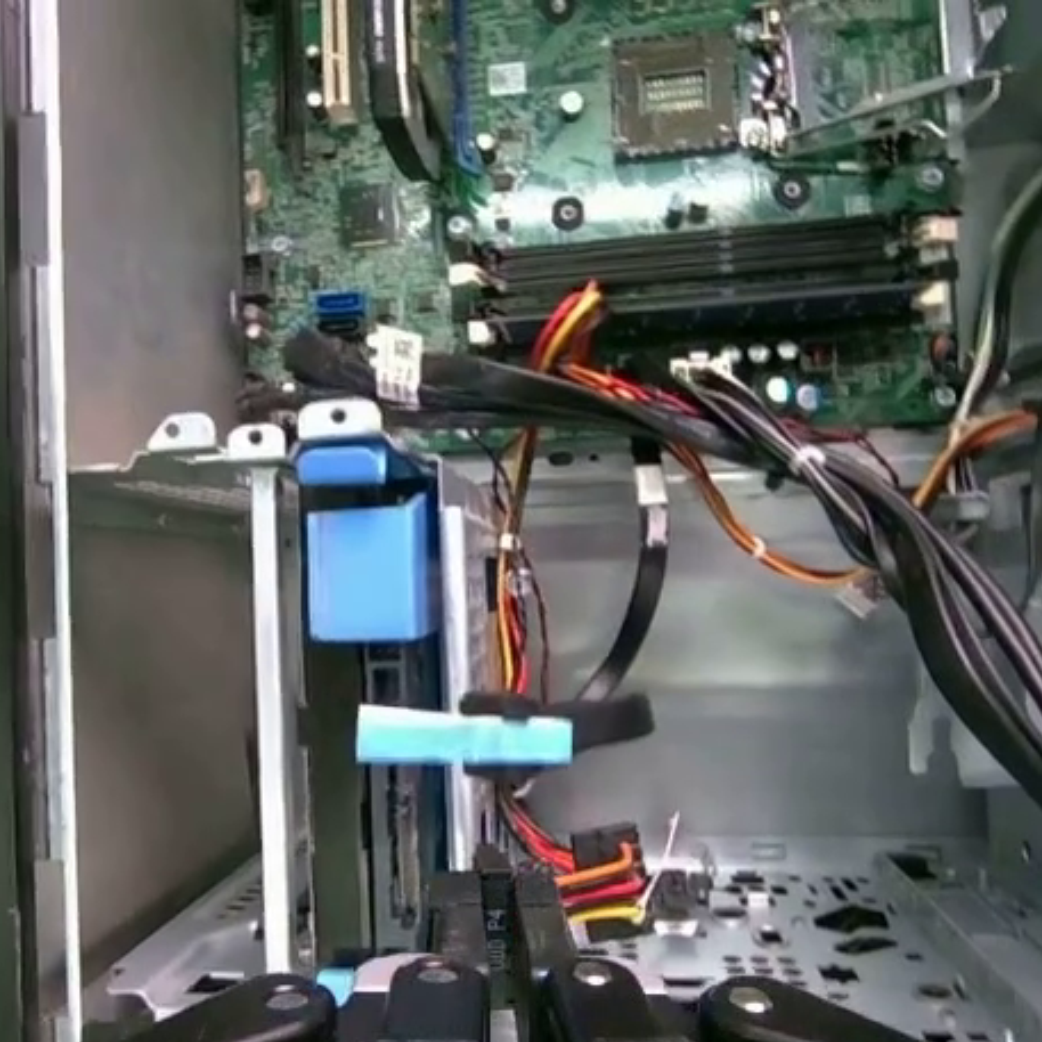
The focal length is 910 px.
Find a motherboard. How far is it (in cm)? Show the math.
Pixel: (461, 160)
Edge pixels: (247, 213), (954, 213)
Size in the image = 954 - 247 = 707 px
Real size: about 24.1 cm
Distance from the camera = focal length * real size / size in the image = 910 * 24.1 / 707 = 31.0 cm
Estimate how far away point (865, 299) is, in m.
0.28
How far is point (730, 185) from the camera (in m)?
0.30
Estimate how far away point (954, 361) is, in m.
0.29
